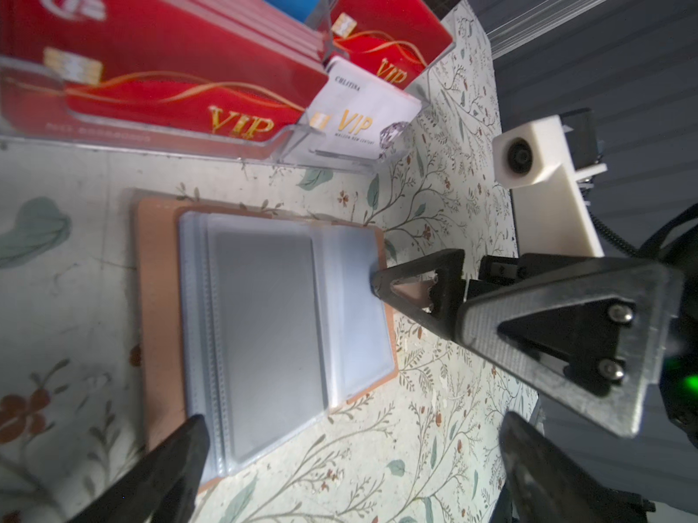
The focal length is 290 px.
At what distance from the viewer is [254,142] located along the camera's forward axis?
0.13 m

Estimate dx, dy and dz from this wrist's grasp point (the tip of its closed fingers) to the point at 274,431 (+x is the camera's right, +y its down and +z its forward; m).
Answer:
(-0.033, 0.019, 0.036)

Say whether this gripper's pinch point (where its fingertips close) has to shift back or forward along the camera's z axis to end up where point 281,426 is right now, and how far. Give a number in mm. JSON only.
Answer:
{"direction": "forward", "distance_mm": 39}

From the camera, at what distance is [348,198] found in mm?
205

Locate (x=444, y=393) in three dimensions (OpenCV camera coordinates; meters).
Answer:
(0.094, 0.121, 0.286)

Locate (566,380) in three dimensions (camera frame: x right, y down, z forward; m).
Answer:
(0.084, 0.043, 0.113)

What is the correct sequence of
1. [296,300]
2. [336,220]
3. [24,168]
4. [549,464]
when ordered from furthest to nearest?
[336,220]
[296,300]
[24,168]
[549,464]

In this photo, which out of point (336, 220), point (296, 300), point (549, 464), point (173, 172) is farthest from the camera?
point (336, 220)

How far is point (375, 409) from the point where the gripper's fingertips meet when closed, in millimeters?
120

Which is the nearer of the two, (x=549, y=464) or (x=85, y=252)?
(x=549, y=464)

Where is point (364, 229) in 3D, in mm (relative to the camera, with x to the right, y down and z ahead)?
(11, -21, 206)

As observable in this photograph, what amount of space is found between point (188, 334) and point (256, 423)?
46 mm

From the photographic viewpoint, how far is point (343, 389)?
6.52 inches

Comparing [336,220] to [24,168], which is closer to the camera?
[24,168]

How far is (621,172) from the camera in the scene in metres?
0.54

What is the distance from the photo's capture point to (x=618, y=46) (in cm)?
53.3

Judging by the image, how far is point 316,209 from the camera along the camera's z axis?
181 millimetres

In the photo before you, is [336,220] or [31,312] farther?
[336,220]

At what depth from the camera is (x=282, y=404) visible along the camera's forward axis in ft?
0.44

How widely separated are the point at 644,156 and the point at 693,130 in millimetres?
64

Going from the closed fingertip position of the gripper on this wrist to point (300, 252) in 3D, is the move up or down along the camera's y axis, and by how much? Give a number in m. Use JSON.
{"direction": "up", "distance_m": 0.055}

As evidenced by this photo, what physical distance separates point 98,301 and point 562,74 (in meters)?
0.80

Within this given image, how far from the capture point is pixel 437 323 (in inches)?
8.69

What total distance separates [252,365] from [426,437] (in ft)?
0.64

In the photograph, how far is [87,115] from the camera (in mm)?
91

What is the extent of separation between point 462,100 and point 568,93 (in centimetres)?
33.0

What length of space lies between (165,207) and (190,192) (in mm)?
15
